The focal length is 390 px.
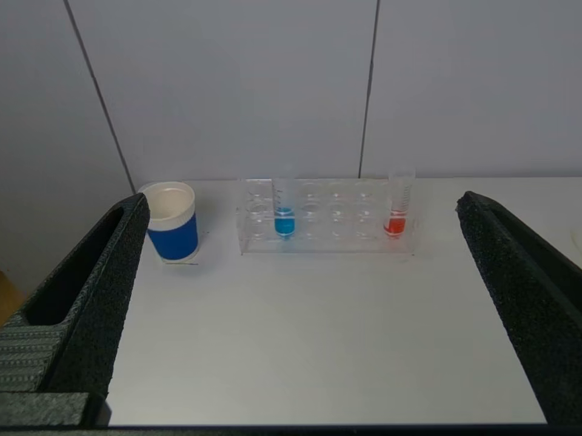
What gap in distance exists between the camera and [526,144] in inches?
25.16

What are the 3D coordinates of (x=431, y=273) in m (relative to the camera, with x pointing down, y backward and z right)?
(0.077, -0.549, 0.195)

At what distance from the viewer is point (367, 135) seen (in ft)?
2.065

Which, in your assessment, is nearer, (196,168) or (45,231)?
(196,168)

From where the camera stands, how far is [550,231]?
0.593m

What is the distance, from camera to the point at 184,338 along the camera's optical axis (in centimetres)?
48.5

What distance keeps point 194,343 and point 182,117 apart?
343mm

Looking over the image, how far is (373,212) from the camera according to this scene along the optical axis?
24.51 inches

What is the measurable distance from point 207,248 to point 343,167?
0.878ft

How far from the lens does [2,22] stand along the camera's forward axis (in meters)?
0.504

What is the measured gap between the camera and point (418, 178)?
0.688 metres

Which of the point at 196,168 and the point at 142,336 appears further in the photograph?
the point at 196,168

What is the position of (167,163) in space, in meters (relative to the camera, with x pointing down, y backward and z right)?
(-0.095, -0.675, -0.216)

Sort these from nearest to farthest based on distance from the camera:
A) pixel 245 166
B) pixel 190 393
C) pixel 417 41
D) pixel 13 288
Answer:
1. pixel 190 393
2. pixel 417 41
3. pixel 245 166
4. pixel 13 288

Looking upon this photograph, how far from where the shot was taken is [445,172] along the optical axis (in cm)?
67.9

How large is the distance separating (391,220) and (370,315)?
5.55 inches

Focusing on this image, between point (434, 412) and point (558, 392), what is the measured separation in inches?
15.39

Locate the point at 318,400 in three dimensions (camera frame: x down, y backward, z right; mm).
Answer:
(198, -426, 30)

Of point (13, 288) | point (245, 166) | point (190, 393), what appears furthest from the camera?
point (13, 288)

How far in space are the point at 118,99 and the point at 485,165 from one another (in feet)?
1.982

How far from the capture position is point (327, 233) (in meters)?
0.605

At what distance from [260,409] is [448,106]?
0.491 metres
